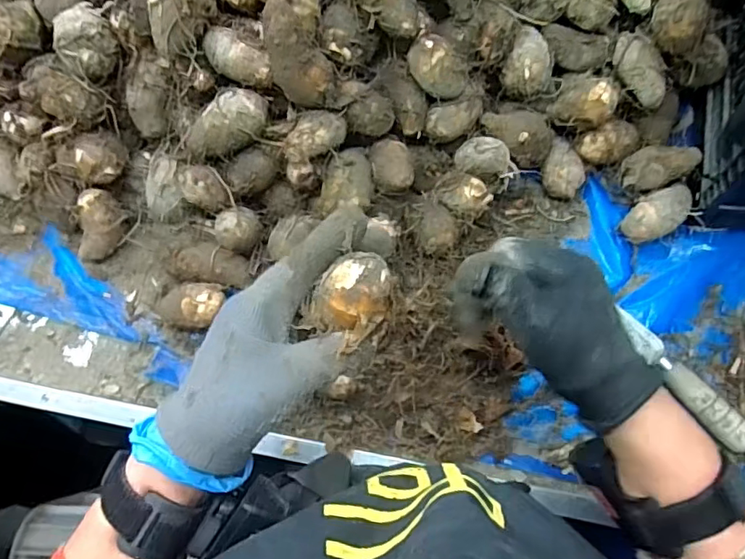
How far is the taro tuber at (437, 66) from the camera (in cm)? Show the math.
Edge pixels: (415, 39), (460, 94)
True span ≈ 5.8 cm
Apparent span = sqrt((460 - 415)^2 + (94 - 39)^2) = 71 px
Focal length ≈ 540 px
Depth = focal length * true span / apparent span = 540 * 5.8 / 71 = 44.1 cm
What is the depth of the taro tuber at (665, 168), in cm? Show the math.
Edge pixels: (619, 182), (701, 152)
True span ≈ 8.1 cm
Apparent span = sqrt((701 - 619)^2 + (182 - 152)^2) = 87 px
Depth = focal length * true span / apparent span = 540 * 8.1 / 87 = 50.3 cm
